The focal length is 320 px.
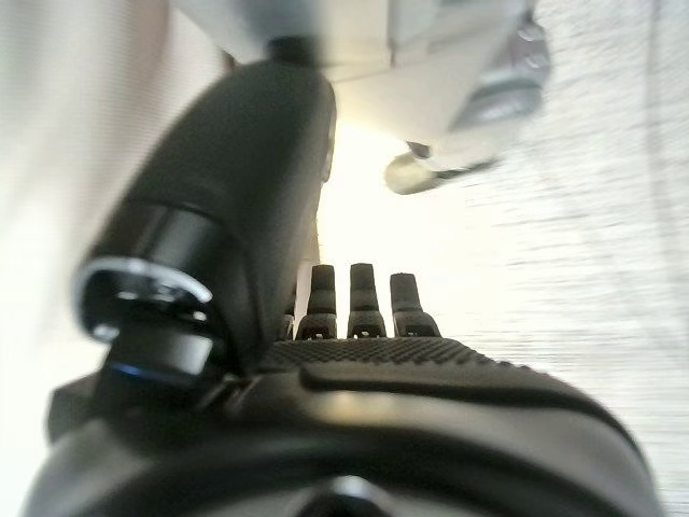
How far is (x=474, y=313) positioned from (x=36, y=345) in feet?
2.201

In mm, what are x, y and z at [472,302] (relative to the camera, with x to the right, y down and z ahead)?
(298, 88, 631)

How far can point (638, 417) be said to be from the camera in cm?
58.4

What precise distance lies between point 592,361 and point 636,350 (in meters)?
0.068

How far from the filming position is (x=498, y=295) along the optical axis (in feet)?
2.006

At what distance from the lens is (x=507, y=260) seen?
0.591 metres

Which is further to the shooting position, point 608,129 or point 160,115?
point 608,129

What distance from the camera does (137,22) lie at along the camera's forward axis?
1.029 ft

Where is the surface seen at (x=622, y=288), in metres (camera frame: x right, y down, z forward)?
(0.510, 0.052, 0.542)

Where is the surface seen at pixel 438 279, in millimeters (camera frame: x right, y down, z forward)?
(238, 45, 640)

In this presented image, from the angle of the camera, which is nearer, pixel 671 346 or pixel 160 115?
pixel 160 115

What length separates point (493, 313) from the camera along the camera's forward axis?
0.623 meters

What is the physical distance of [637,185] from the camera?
0.499 meters

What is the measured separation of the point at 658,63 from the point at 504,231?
0.307m

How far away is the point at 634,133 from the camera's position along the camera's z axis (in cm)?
48.3

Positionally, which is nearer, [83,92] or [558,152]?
[83,92]

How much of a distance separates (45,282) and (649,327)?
2.849ft

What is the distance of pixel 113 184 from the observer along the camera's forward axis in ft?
1.082

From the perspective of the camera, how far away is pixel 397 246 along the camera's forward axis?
0.653 metres

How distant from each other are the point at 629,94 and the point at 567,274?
0.286 m

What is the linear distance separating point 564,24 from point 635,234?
13.58 inches
